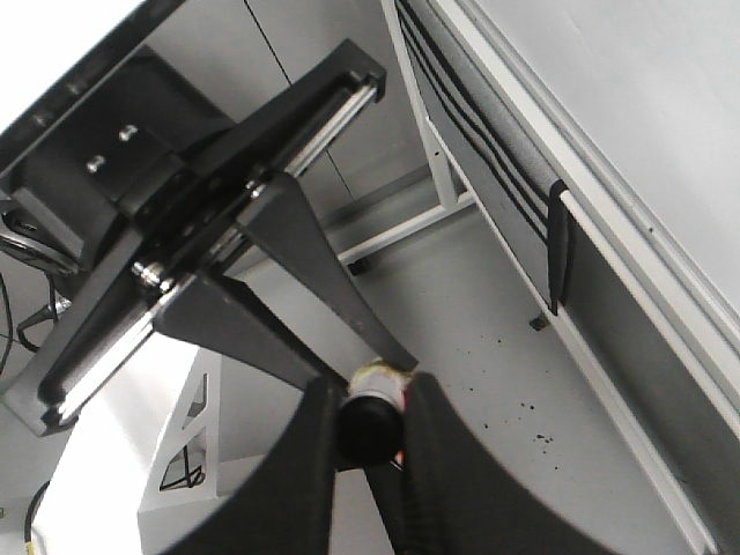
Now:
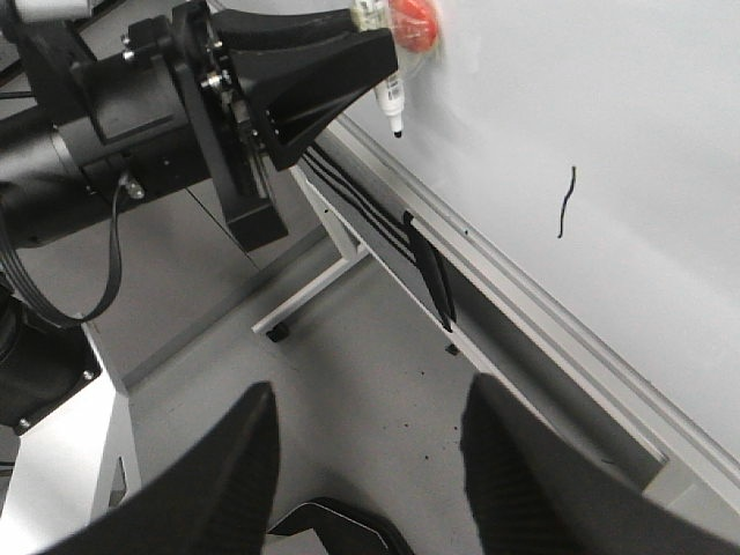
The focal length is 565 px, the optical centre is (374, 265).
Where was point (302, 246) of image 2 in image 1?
[402, 182]
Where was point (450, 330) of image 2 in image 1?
[555, 313]
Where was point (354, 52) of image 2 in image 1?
moved
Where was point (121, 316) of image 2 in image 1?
hidden
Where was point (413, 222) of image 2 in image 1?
[563, 195]
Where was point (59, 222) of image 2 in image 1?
moved
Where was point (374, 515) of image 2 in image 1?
hidden
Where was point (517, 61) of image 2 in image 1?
out of view
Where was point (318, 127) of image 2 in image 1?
moved
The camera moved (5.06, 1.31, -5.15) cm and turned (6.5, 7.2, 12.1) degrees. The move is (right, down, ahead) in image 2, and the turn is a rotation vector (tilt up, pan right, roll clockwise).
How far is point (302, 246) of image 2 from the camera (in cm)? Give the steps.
Match in image 1: (402, 182)
Lens distortion: small
Without the rotation = (402, 182) rotated by (-6.5, -7.2, -12.1) degrees = (320, 250)
Shift in x = 320 - 302 = 18 px
Pixels from centre = 320 - 374 = -54 px
Depth = (focal length × move right - pixels from centre × move ahead) / shift = (565 × 5.06 - (-54) × (-5.15)) / 18 = (2858.9 - 278.1) / 18 = 2580.8 / 18 = 143.4 cm
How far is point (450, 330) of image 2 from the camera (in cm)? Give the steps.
Match in image 1: (555, 313)
Lens distortion: small
Without the rotation = (555, 313) rotated by (-6.5, -7.2, -12.1) degrees = (494, 344)
Shift in x = 494 - 450 = 44 px
Pixels from centre = 494 - 374 = 120 px
Depth = (focal length × move right - pixels from centre × move ahead) / shift = (565 × 5.06 - 120 × (-5.15)) / 44 = (2858.9 - (-618)) / 44 = 3476.9 / 44 = 79.0 cm
